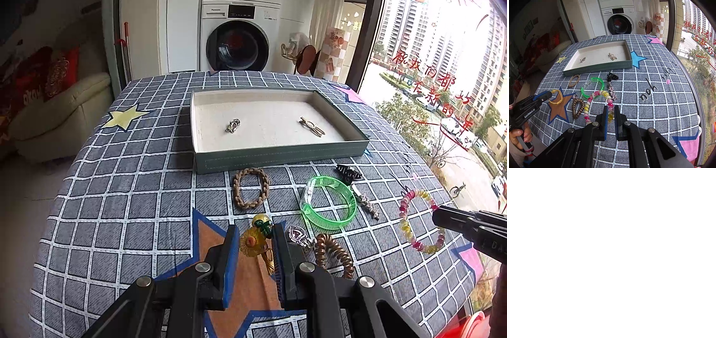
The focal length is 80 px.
* **farther object (the checked tablecloth @ (651, 103) | point (586, 96)):** point (586, 96)
* **est. distance the checked tablecloth @ (651, 103) to point (564, 53):** 0.655 m
* **farther item, point (641, 77) vs point (559, 61):** point (559, 61)
* **point (573, 34) observed depth:** 1.029 m
* **point (622, 81) distance from viewpoint:** 0.248 m
* **d(point (598, 25), point (641, 77)):** 1.549 m
* **nearer the camera, point (564, 53) or point (598, 25):** point (564, 53)
